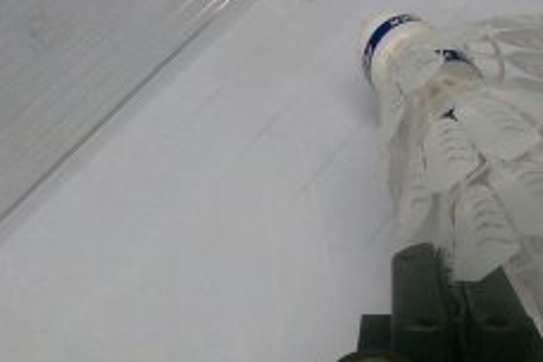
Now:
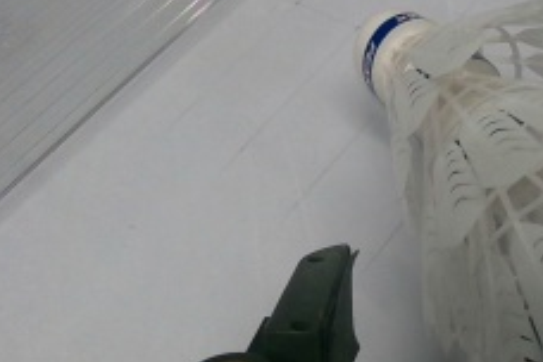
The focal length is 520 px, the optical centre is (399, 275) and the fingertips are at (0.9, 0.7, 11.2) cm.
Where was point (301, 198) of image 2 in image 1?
[310, 182]
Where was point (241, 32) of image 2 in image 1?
[258, 26]
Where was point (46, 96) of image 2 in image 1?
[82, 87]
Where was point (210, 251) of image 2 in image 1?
[230, 230]
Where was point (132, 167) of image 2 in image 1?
[159, 153]
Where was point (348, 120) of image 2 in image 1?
[353, 111]
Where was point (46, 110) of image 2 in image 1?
[82, 100]
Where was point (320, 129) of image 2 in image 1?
[328, 119]
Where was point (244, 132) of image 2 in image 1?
[259, 121]
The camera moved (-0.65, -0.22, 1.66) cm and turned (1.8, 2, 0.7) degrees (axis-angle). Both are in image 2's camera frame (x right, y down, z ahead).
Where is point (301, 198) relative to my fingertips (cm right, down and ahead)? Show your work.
In image 1: (310, 182)
Lens distortion: small
With the camera's turn undone = (310, 182) rotated by (-1.8, -2, -0.7) degrees = (291, 199)
Parallax in x = 291 - 301 = -10 px
Pixels from centre = 291 - 399 = -108 px
Depth = (focal length * move right - pixels from centre * move ahead) / parallax = (520 * (-0.65) - (-108) * 1.66) / (-10) = (-338 - (-179.28)) / (-10) = -158.72 / (-10) = 15.9 cm
Right of the camera = (x - centre x) * depth / focal length = (301 - 399) * 15.9 / 520 = -3.0 cm
Down from the camera = (y - centre y) * depth / focal length = (198 - 275) * 15.9 / 520 = -2.4 cm
Offset = (right, down, depth) - fingertips = (-3.0, -2.4, 15.9) - (0.9, 0.7, 11.2) = (-3.9, -3.1, 4.7) cm
If I closed now, would that point be between the fingertips? no
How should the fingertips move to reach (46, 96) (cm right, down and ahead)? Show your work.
In image 1: (82, 87)
Lens distortion: small
With the camera's turn undone = (82, 87) rotated by (-1.8, -2, -0.7) degrees = (58, 105)
Parallax in x = 58 - 46 = 12 px
Pixels from centre = 58 - 399 = -341 px
Depth = (focal length * move right - pixels from centre * move ahead) / parallax = (520 * (-0.65) - (-341) * 1.66) / 12 = (-338 - (-566.06)) / 12 = 228.06 / 12 = 19.0 cm
Right of the camera ~ -13.1 cm
Down from the camera ~ -6.6 cm
Offset = (right, down, depth) - fingertips = (-13.1, -6.6, 19.0) - (0.9, 0.7, 11.2) = (-14.0, -7.3, 7.8) cm
If I closed now, would that point be between the fingertips? no
